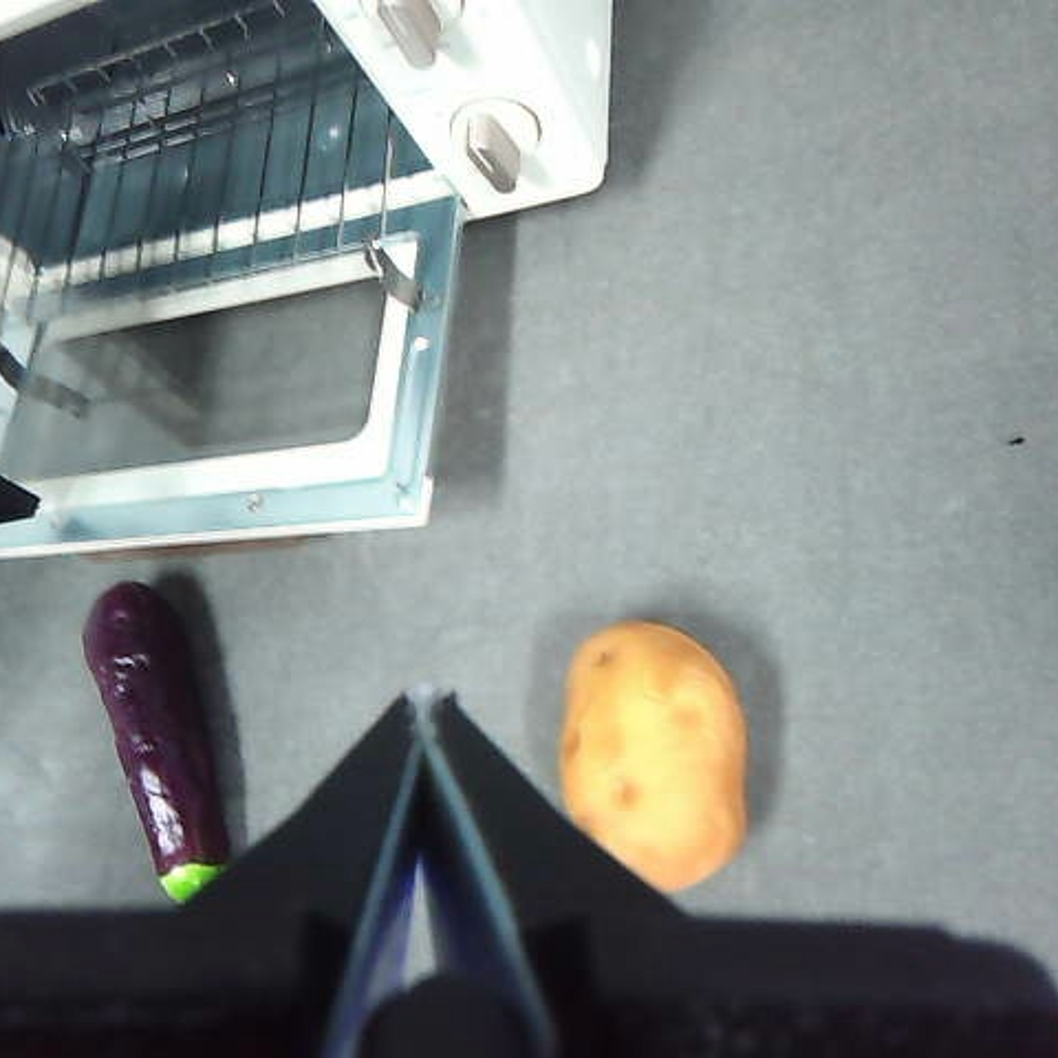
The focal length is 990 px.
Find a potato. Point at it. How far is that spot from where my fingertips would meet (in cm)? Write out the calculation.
Where the fingertips would meet: at (431, 718), depth ≈ 13.4 cm
Potato: at (657, 732), depth ≈ 33.3 cm
Forward = object depth - fingertip depth = 33.3 - 13.4 = 19.9 cm
Right of the fingertips ≈ 7.6 cm
Down from the fingertips ≈ 4.3 cm
Straight-line distance = sqrt(forward^2 + right^2 + down^2) = sqrt(19.9^2 + 7.6^2 + 4.3^2) = 21.7 cm
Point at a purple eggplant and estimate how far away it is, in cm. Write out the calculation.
Position in the image: (137, 644)
Edge pixels: (117, 753), (205, 724)
Span in pixels = sqrt((205 - 117)^2 + (753 - 724)^2) = 93 px
Actual span ≈ 4.1 cm
Depth = focal length * actual span / span in pixels = 990 * 4.1 / 93 = 43.6 cm
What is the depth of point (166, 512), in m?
0.469
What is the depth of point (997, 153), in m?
0.398
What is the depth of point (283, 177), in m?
0.495
